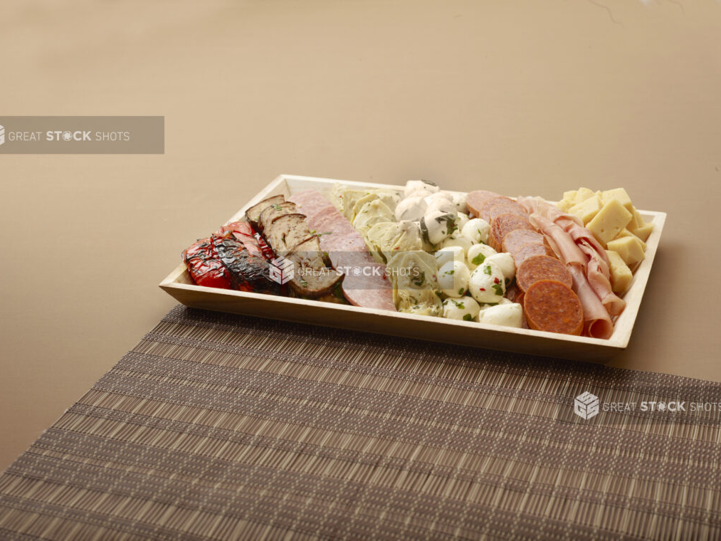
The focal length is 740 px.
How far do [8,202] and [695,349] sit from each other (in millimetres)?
2810

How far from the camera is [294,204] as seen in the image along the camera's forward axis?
8.39ft

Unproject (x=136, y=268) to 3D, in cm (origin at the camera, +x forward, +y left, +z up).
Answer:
(269, 81, 1)

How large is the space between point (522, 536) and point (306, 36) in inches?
159

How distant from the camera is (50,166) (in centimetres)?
362

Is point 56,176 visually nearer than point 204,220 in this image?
No

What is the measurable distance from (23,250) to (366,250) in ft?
4.76

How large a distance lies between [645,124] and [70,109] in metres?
3.11

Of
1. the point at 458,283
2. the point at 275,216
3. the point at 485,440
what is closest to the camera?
the point at 485,440

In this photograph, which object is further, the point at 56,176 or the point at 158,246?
the point at 56,176

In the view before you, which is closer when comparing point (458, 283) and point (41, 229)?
point (458, 283)

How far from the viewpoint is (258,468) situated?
1.69 meters

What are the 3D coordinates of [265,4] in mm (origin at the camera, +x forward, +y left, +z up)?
(5258, 678, 1889)

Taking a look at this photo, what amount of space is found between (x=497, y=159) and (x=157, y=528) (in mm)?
2373

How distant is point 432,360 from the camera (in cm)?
202

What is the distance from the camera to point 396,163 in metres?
3.48

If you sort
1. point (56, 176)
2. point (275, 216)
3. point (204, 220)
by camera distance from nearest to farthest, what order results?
point (275, 216)
point (204, 220)
point (56, 176)

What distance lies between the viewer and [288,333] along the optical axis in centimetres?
216

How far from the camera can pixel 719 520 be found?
1510 millimetres

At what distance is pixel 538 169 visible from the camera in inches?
130

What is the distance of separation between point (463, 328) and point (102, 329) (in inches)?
45.5

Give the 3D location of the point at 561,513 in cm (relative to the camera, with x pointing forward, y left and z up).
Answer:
(154, -42, -51)

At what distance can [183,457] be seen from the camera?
5.69 feet
